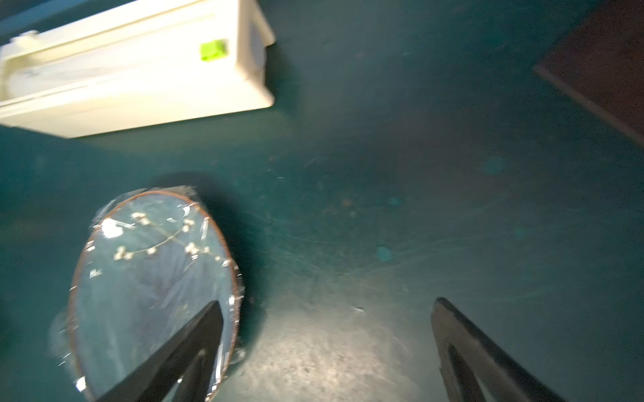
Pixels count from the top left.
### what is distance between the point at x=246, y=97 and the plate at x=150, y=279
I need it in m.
0.221 m.

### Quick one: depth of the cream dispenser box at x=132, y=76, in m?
0.222 m.

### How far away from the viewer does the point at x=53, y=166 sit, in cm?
34.7 cm.

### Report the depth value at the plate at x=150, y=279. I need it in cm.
25.9 cm.

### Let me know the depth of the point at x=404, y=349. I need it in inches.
7.7 in.

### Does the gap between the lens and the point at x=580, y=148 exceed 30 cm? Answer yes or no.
No.

